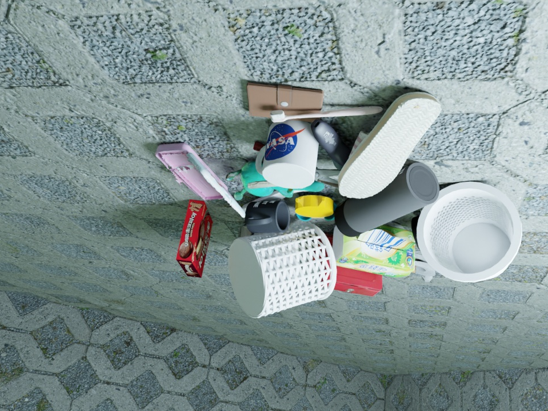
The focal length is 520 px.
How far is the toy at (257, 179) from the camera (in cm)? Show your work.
Opposite edges: (234, 193), (323, 189)
Physical span across the line of sight: about 17.8 cm
Span in pixels = sqrt((323 - 234)^2 + (193 - 189)^2) = 89 px
Distance = focal length * physical span / span in pixels = 520 * 17.8 / 89 = 104.0 cm
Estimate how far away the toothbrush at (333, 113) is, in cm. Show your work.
Opposite edges: (270, 116), (381, 111)
Physical span across the line of sight: about 17.9 cm
Span in pixels = sqrt((381 - 270)^2 + (116 - 111)^2) = 111 px
Distance = focal length * physical span / span in pixels = 520 * 17.9 / 111 = 83.9 cm
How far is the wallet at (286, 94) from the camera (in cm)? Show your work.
Opposite edges: (247, 98), (322, 105)
Physical span across the line of sight: about 12.3 cm
Span in pixels = sqrt((322 - 247)^2 + (105 - 98)^2) = 75 px
Distance = focal length * physical span / span in pixels = 520 * 12.3 / 75 = 85.3 cm
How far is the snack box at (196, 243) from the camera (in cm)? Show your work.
Opposite edges: (203, 200), (187, 275)
Physical span across the line of sight: about 18.8 cm
Span in pixels = sqrt((203 - 187)^2 + (275 - 200)^2) = 77 px
Distance = focal length * physical span / span in pixels = 520 * 18.8 / 77 = 127.0 cm
